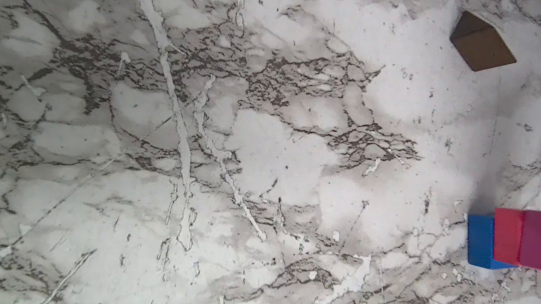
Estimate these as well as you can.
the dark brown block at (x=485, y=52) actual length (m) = 0.037
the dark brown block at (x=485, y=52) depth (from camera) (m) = 0.238
